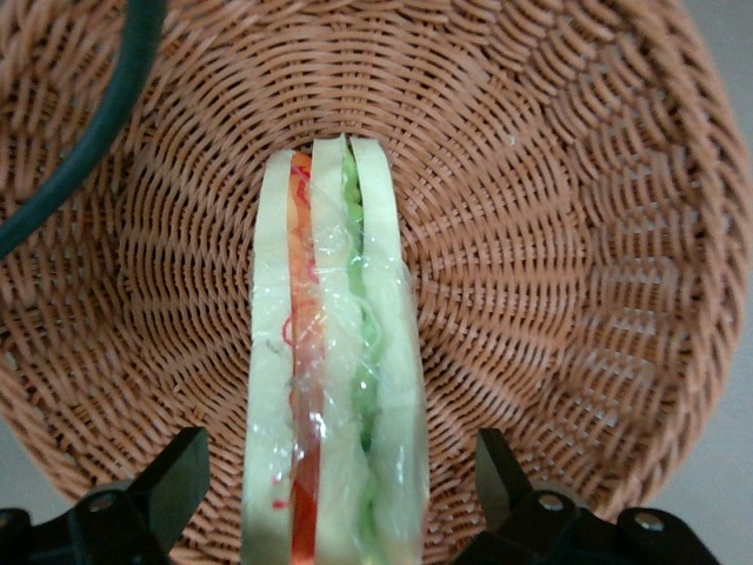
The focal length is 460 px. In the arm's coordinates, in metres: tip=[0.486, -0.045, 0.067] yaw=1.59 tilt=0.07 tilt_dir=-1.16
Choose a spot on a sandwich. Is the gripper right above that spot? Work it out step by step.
Sandwich: at (335, 366)
Going straight down, the gripper lands at: (345, 434)
Error right in the image ≈ 0.003 m
Error up in the image ≈ 0.037 m
Image right, in the arm's axes = (cos(yaw), sin(yaw)) = (cos(1.59), sin(1.59)) = (-0.019, 1.000)
Image up, in the arm's axes = (-sin(yaw), cos(yaw)) = (-1.000, -0.019)
Move = error right × image right + error up × image up = 0.003 × (-0.019, 1.000) + 0.037 × (-1.000, -0.019) = (-0.037, 0.002) m
Target = tip + move = (0.486, -0.045) + (-0.037, 0.002) = (0.449, -0.043) m
Length of the move = √((-0.037)² + 0.002²) = 0.037 m
Lined up (within 0.02 m)? 0.037 ≥ 0.02, so no
